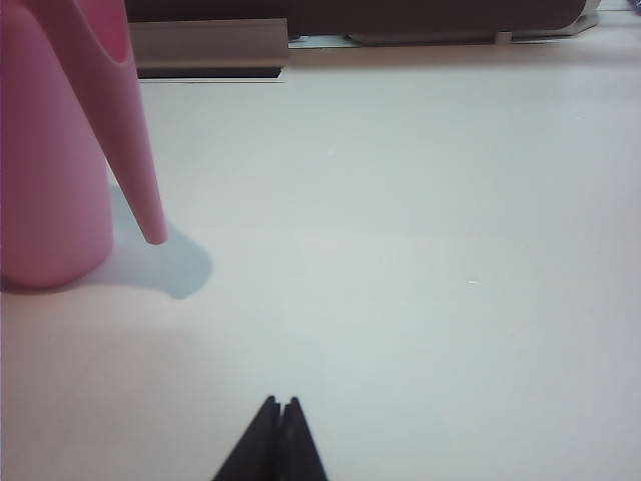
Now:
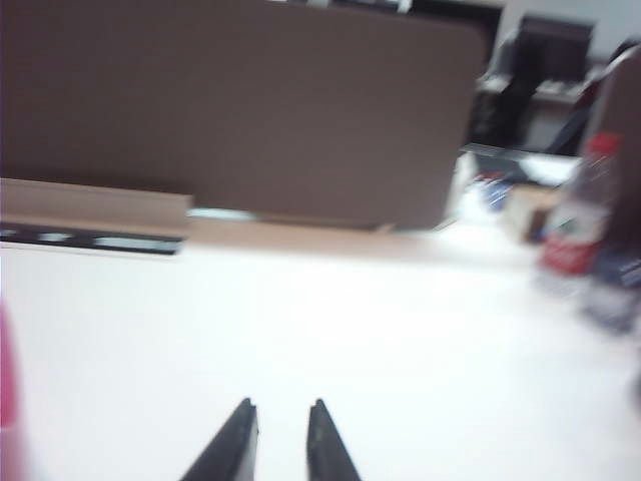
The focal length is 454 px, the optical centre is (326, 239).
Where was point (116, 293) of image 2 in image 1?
[226, 108]
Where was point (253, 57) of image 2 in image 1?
out of view
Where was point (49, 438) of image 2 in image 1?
[179, 204]
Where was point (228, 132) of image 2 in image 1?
out of view
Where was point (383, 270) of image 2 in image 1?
[505, 72]
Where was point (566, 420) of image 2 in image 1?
out of view
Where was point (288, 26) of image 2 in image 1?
out of view
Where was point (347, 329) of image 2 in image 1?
[464, 120]
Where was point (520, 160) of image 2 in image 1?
out of view
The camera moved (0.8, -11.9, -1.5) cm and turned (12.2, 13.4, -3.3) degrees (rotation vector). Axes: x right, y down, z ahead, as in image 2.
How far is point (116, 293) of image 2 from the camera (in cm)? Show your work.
Match in image 1: (226, 108)
Lens distortion: small
Without the rotation = (226, 108) rotated by (-12.2, -13.4, 3.3) degrees = (118, 193)
Disparity in y = 193 − 293 = -100 px
Pixels from centre = 193 − 239 = -46 px
Depth = (focal length × move down − pixels from centre × move ahead) ÷ disparity = (454 × (-11.9) − (-46) × (-1.5)) ÷ (-100) = (-5402.6 − 69) ÷ (-100) = -5471.6 ÷ (-100) = 54.7 cm
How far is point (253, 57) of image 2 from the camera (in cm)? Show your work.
Match in image 1: out of view, so can't triangulate
Depth ≈ 62.8 cm
